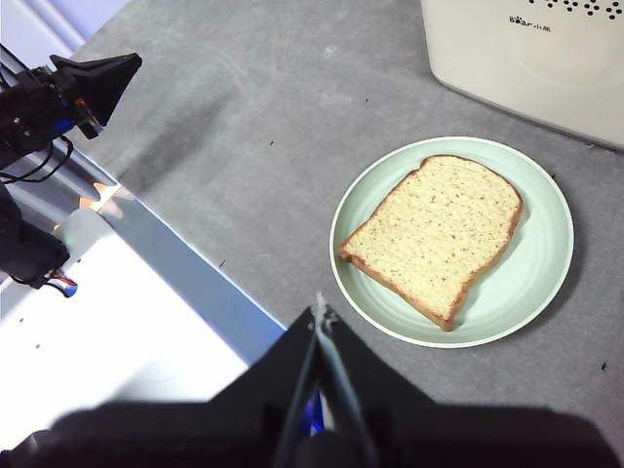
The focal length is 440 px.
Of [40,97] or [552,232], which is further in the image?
[40,97]

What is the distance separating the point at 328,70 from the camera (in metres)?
0.545

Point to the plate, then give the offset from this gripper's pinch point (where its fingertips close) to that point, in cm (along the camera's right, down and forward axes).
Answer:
(546,253), offset (18.3, -0.9, 22.4)

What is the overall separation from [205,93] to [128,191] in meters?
0.168

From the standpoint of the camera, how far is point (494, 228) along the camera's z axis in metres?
0.367

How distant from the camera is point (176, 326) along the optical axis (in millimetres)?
444

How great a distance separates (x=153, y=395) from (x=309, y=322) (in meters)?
0.362

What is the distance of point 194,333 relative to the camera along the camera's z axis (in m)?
0.435

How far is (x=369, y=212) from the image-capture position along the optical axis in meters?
0.425

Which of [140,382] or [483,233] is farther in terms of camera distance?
[140,382]

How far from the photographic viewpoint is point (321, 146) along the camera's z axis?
493 mm

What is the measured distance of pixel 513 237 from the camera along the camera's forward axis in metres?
0.375

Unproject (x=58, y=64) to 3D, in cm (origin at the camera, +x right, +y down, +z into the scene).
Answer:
(-25.4, -16.4, 43.0)

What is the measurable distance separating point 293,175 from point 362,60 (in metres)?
0.172

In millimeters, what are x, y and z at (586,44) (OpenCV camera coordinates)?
(185, -131, 306)

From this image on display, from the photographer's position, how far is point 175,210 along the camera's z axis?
1.700 feet

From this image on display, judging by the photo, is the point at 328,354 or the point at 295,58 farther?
the point at 295,58

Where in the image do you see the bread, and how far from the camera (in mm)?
(439,232), 379 mm

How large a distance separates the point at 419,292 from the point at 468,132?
18.3 centimetres
